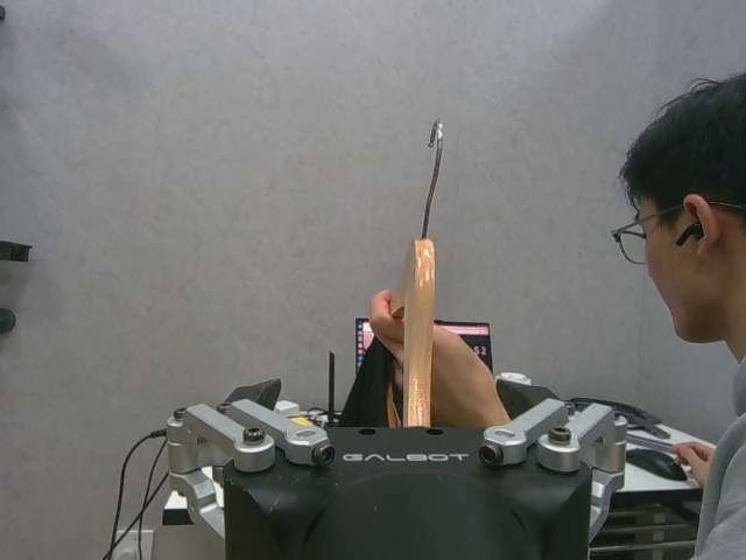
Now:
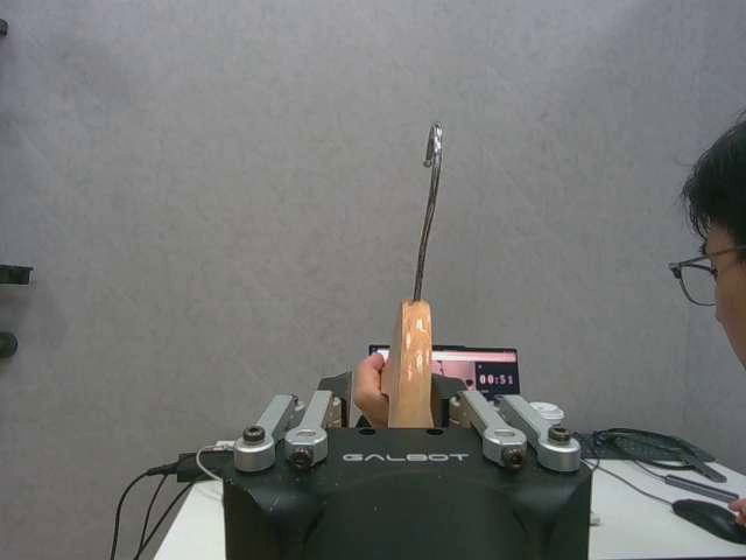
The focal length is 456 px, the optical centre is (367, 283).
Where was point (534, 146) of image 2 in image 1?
[505, 139]
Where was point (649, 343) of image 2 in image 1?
[607, 321]
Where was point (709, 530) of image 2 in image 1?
[651, 472]
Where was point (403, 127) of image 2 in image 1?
[386, 119]
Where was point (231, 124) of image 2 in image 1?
[224, 112]
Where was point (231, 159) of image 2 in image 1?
[224, 145]
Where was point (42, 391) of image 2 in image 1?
[40, 365]
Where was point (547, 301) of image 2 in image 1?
[516, 282]
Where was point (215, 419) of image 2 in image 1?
[208, 391]
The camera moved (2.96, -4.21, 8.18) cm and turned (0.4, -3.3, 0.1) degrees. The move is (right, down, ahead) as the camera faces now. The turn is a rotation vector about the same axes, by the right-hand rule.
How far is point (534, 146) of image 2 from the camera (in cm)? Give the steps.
In image 1: (505, 139)
Lens distortion: small
Without the rotation = (505, 139) rotated by (-0.4, 3.3, -0.1) degrees = (534, 139)
Shift in y = 139 - 146 = -7 px, too small to triangulate
Estimated depth ~ 114.5 cm
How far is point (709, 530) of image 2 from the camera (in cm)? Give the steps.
In image 1: (651, 472)
Lens distortion: small
Without the rotation = (651, 472) rotated by (-0.4, 3.3, -0.1) degrees = (690, 483)
Shift in y = 483 - 530 = -47 px
Pixels from centre = 483 - 283 = 200 px
Depth = (focal length * move down - pixels from centre * move ahead) / shift = (456 * (-4.21) - 200 * 8.18) / (-47) = (-1919.76 - 1636) / (-47) = -3555.76 / (-47) = 75.7 cm
